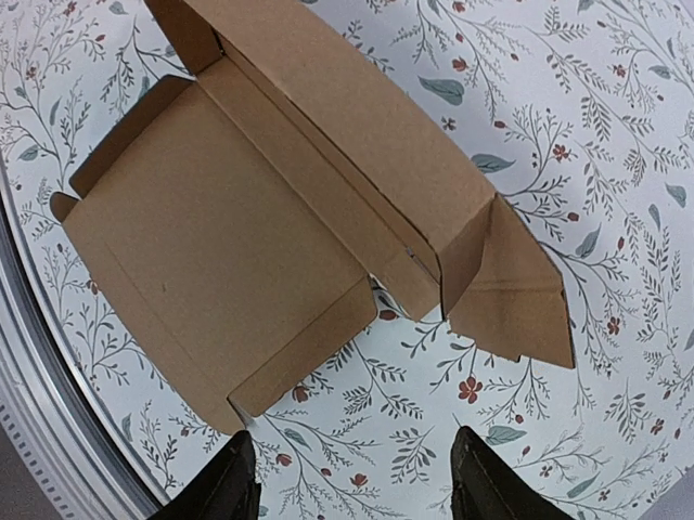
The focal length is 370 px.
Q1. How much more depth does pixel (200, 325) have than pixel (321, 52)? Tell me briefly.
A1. Something like 5.2 inches.

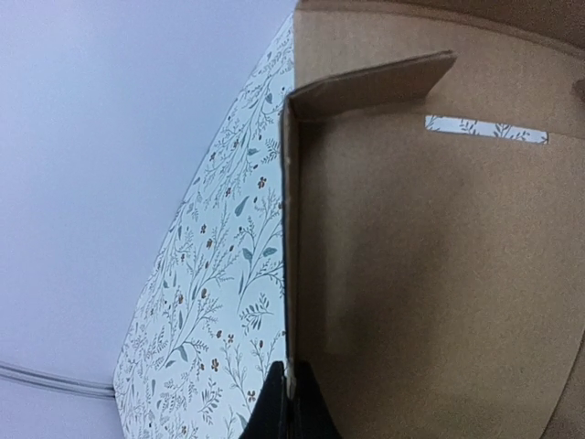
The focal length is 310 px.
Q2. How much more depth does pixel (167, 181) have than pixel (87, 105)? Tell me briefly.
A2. Something like 5.0 inches.

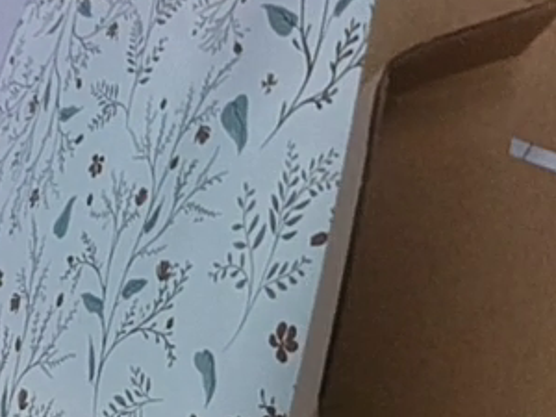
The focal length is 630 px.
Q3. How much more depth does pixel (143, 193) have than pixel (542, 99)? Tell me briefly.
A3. Something like 9.0 inches.

